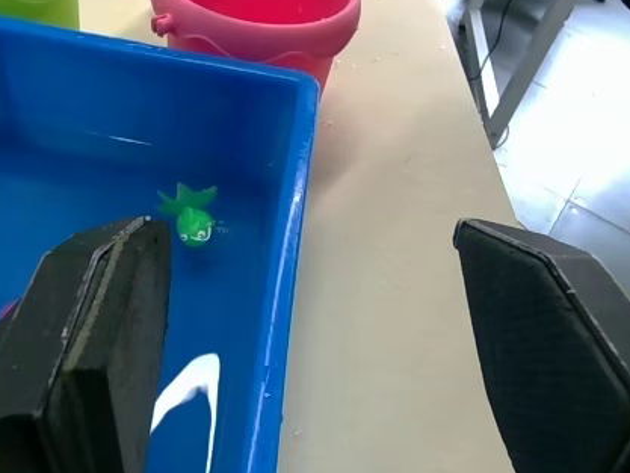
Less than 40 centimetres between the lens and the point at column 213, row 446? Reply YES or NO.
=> YES
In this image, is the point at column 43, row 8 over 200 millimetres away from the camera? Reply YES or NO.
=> YES
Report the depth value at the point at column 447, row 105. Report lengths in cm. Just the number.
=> 46.3
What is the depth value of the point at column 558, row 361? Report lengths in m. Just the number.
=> 0.068
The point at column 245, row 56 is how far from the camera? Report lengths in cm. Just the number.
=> 31.1
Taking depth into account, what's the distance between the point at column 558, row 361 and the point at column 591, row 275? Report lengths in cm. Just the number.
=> 1.1
